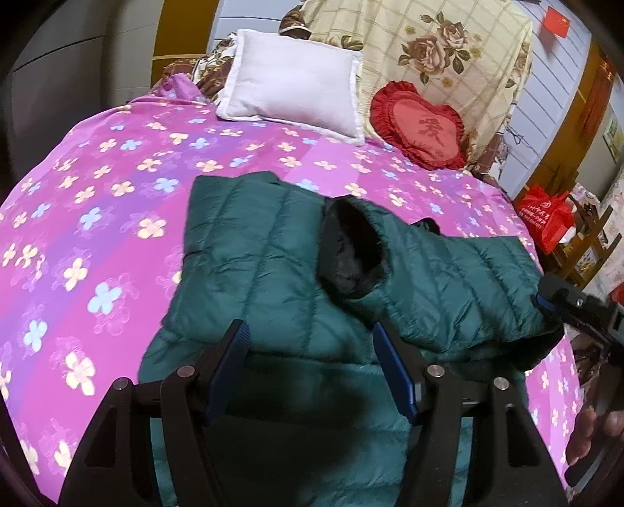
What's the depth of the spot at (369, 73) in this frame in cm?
65.9
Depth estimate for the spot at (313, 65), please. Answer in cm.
52.3
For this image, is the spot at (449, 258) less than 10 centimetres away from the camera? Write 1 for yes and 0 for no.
0
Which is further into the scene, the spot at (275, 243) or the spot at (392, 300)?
spot at (275, 243)
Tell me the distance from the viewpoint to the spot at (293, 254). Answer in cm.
19.4
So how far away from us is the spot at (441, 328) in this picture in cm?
16.5
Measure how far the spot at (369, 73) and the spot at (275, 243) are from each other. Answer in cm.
85.2
